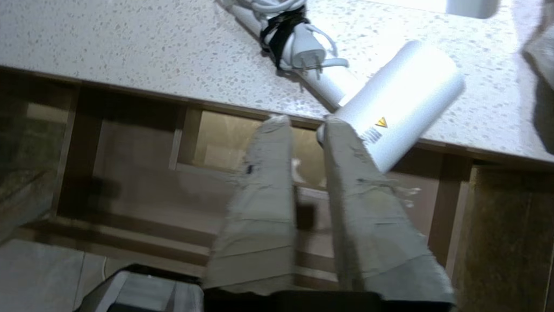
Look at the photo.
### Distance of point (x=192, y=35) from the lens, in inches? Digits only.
14.5

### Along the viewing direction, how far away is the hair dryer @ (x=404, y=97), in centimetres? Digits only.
32.1

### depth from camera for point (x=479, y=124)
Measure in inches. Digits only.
14.5

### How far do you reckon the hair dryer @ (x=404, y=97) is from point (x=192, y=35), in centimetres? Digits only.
22.7

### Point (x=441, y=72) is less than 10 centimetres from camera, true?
no

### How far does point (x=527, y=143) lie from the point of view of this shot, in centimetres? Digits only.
36.6

